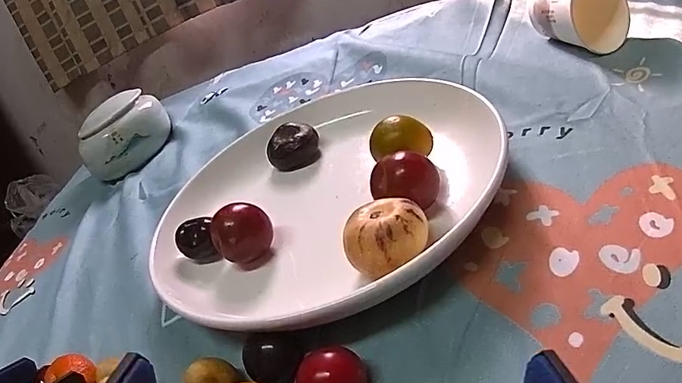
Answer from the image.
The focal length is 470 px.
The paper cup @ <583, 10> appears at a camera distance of 326 millimetres.
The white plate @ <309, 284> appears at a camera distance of 270 millimetres.
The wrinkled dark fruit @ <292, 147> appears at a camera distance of 372 millimetres.
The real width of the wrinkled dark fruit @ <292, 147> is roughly 44 millimetres.
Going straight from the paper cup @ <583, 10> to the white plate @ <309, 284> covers 316 millimetres.
